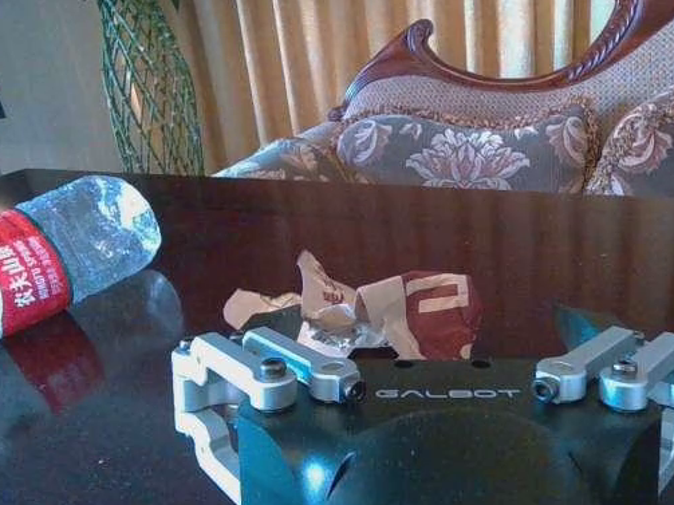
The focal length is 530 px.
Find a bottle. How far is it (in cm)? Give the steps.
Pixel: (69, 243)
Opposite edges: (31, 200), (77, 301)
Size in the image = √((77 − 31)² + (301 − 200)²) = 111 px
Real size ≈ 6.4 cm
Distance from the camera = focal length × real size / size in the image = 530 × 6.4 / 111 = 30.6 cm
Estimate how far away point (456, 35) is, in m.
2.08
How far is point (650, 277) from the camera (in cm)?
27.4
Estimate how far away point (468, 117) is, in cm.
149.2
